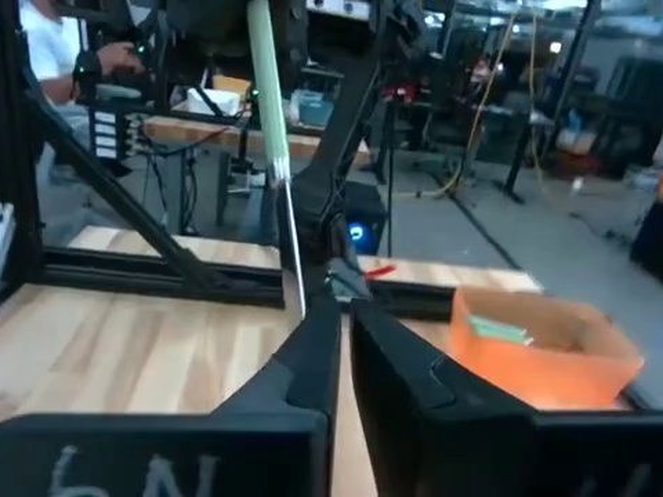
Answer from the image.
How far away from the viewer does point [431, 145] sit?
[A] 210.5 centimetres
[B] 436.1 centimetres
[C] 101.6 centimetres
[B] 436.1 centimetres
How far away from the viewer does the green-handled utensil at [264, 62] sit?
[A] 11.1 centimetres
[B] 49.2 centimetres
[C] 23.4 centimetres
[C] 23.4 centimetres
How far away from the viewer does point [111, 303] sit?
[A] 77.3 centimetres
[B] 27.0 centimetres
[C] 54.4 centimetres
[D] 38.4 centimetres
[C] 54.4 centimetres
How far away from the viewer does point [377, 282] sit?
[A] 15.3 centimetres
[B] 31.6 centimetres
[C] 65.1 centimetres
[D] 134.5 centimetres
[C] 65.1 centimetres
How far away from the viewer does point [109, 131] sit?
[A] 170.9 centimetres
[B] 354.9 centimetres
[A] 170.9 centimetres
